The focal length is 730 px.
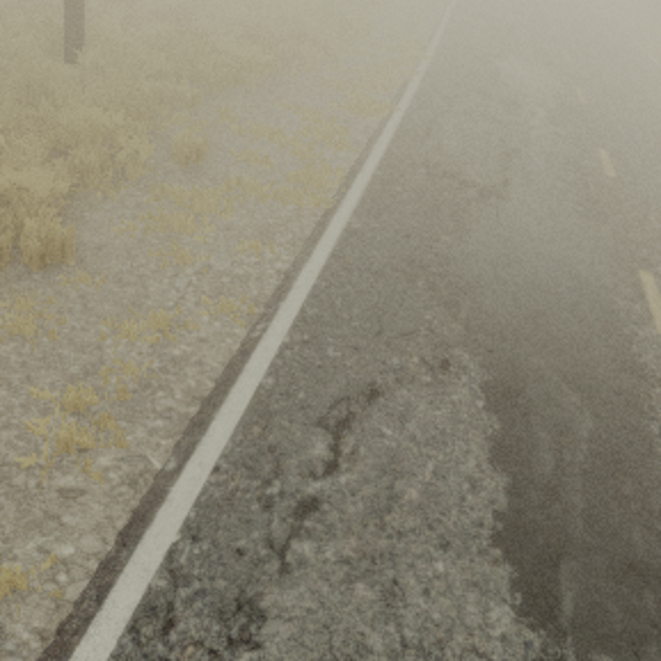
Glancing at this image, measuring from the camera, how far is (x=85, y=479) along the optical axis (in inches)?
188

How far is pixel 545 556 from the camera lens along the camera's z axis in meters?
4.56

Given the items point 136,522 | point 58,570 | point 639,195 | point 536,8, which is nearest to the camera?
point 58,570

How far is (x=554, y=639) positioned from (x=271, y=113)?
9.27m

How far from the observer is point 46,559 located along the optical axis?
425 centimetres

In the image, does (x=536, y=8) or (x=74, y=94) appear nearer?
(x=74, y=94)

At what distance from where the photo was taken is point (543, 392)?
19.8 ft

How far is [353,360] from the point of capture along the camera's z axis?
19.8ft

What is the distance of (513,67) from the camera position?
17.2 m

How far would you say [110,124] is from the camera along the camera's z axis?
840 cm

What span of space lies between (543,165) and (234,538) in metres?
8.70

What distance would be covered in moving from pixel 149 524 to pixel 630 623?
286 cm

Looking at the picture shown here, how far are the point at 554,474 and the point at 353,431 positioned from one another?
4.85 feet

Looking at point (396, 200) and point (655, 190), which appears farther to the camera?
point (655, 190)

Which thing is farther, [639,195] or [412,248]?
[639,195]

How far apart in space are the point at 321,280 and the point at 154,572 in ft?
11.7

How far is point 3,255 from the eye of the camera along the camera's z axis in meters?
6.60

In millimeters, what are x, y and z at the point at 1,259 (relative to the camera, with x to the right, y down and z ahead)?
(-2853, -642, 6614)

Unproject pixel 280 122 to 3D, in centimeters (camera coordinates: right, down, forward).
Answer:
(-74, -323, 1119)

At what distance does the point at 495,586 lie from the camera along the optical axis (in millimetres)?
4321

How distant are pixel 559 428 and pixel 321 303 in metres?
2.38

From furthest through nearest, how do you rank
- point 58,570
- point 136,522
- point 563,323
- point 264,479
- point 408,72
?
point 408,72 → point 563,323 → point 264,479 → point 136,522 → point 58,570

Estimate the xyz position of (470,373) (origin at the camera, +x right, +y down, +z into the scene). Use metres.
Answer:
(1.19, 0.35, 6.10)
